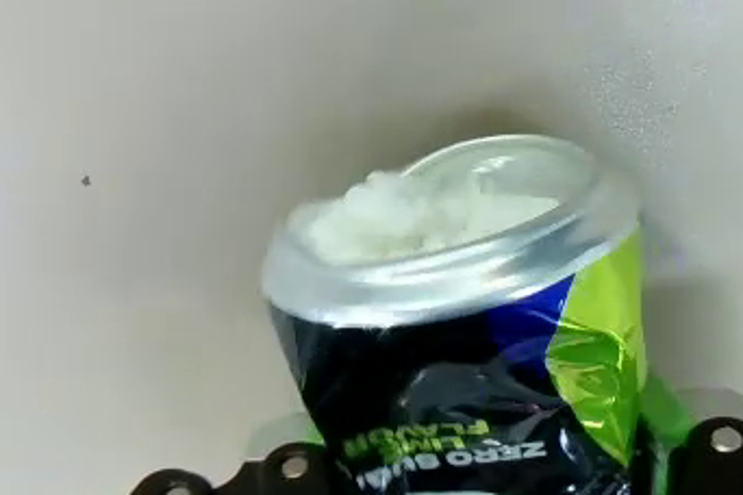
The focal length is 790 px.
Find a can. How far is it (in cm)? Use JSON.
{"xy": [472, 374], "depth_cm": 10.4}
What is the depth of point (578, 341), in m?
0.105
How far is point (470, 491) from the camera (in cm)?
10.7
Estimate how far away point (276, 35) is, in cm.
14.5
